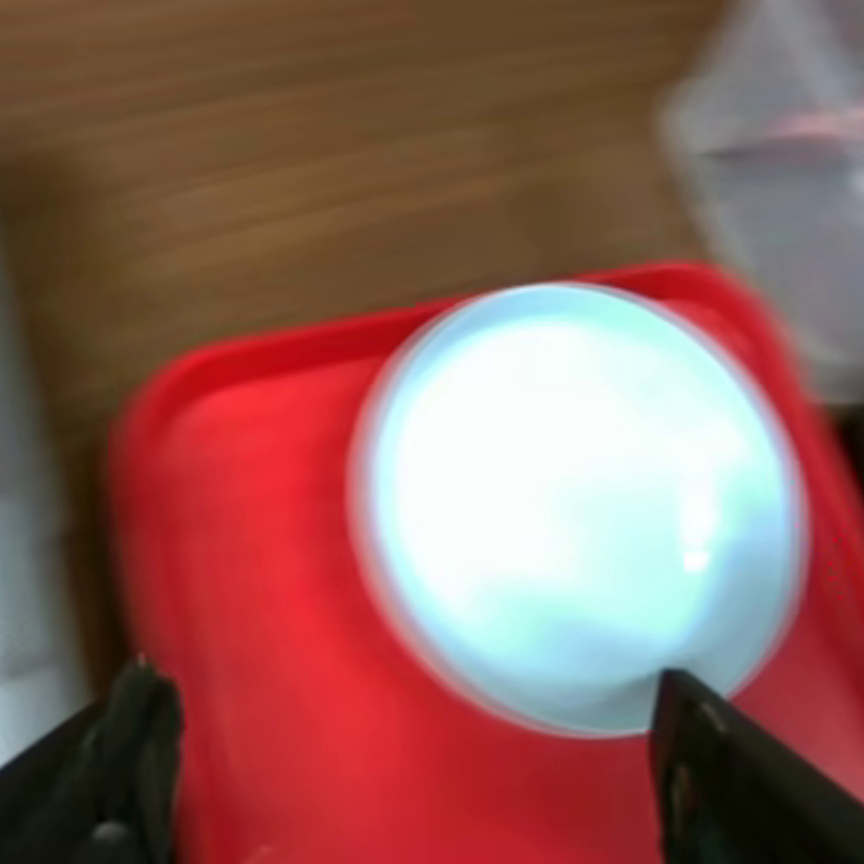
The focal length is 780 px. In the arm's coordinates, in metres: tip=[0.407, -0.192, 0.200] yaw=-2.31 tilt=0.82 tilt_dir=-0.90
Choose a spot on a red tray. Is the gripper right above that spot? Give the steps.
Red tray: at (354, 769)
Where the gripper would land: (313, 712)
Offset right in the picture ≈ 0.016 m
Offset up in the picture ≈ -0.019 m
Picture right, in the arm's axes = (cos(yaw), sin(yaw)) = (cos(-2.31), sin(-2.31)) = (-0.674, -0.739)
Picture up, in the arm's axes = (-sin(yaw), cos(yaw)) = (0.739, -0.674)
Move = offset right × picture right + offset up × picture up = 0.016 × (-0.674, -0.739) + (-0.019) × (0.739, -0.674) = (-0.025, 0.001) m
Target = tip + move = (0.407, -0.192) + (-0.025, 0.001) = (0.382, -0.191) m
Distance to move = √((-0.025)² + 0.001²) = 0.025 m
Lined up (within 0.02 m)? 0.025 ≥ 0.02, so no
